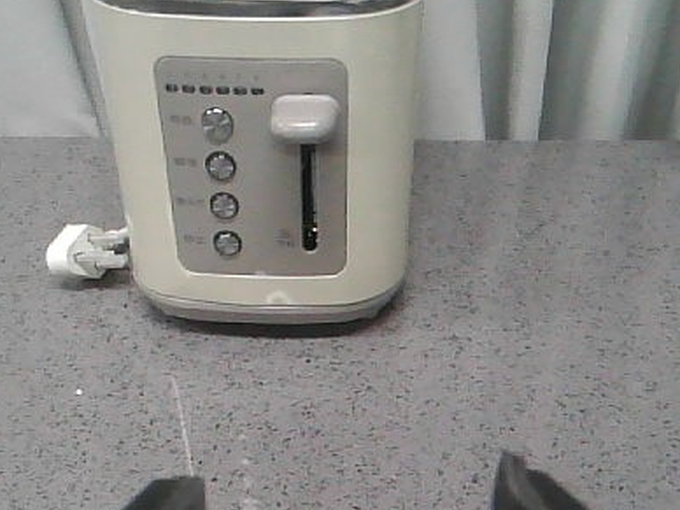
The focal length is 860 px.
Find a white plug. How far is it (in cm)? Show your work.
Location: (85, 249)
Edge pixels: (87, 225), (87, 277)
Apparent size = 277 - 225 = 52 px
Physical size: about 3.0 cm
Distance = focal length * physical size / apparent size = 860 * 3.0 / 52 = 49.6 cm
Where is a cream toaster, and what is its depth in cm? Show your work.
Location: (260, 65)
Edge pixels: (113, 134), (412, 134)
Apparent size = 412 - 113 = 299 px
Physical size: about 14.0 cm
Distance = focal length * physical size / apparent size = 860 * 14.0 / 299 = 40.3 cm
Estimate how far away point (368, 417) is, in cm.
41.8
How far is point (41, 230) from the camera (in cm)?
55.8
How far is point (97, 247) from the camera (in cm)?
49.4
